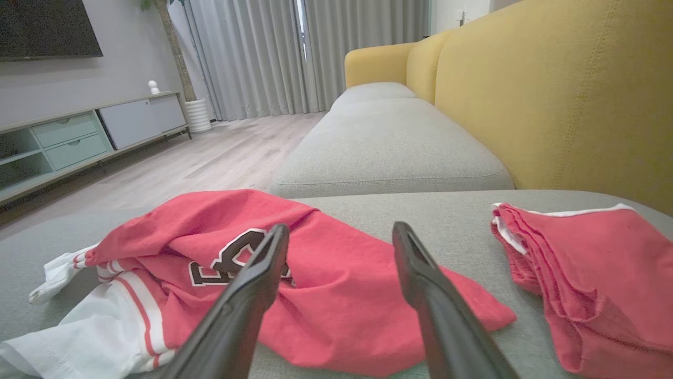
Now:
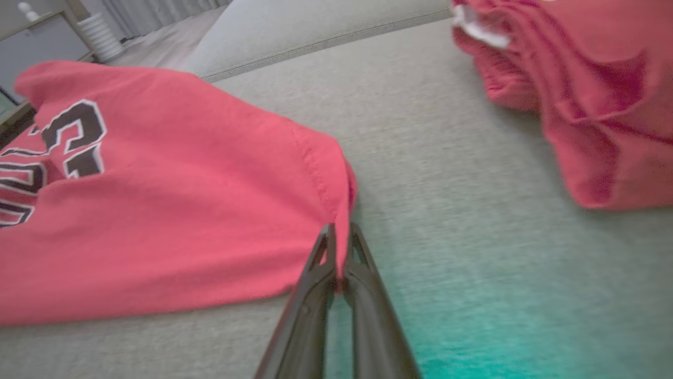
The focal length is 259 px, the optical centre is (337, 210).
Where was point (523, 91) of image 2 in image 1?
[533, 285]
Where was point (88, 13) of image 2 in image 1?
[195, 97]
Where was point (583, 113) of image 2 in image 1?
[565, 313]
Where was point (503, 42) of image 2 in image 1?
[522, 251]
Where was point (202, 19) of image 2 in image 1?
[279, 120]
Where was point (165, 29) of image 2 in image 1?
[248, 121]
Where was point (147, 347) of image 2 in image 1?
out of view
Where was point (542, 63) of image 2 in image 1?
[544, 276]
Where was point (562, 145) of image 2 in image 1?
[554, 327]
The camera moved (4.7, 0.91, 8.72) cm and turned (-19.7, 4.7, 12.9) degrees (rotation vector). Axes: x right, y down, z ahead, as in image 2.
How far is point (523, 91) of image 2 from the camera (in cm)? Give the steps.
Same point in image 1: (533, 285)
Lens distortion: small
With the camera's turn undone = (533, 285) rotated by (19.7, -4.7, -12.9) degrees = (501, 153)
Parallax in y = 153 - 91 = 62 px
Pixels from centre = 153 - 210 = -57 px
Depth = (focal length * move down - pixels from centre * move ahead) / parallax = (259 * 0.91 - (-57) * 8.72) / 62 = (235.69 - (-497.04)) / 62 = 732.73 / 62 = 11.8 cm
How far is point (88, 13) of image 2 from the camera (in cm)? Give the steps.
Same point in image 1: (195, 97)
Lens distortion: too large to triangulate
Depth by eye ~ 223.2 cm
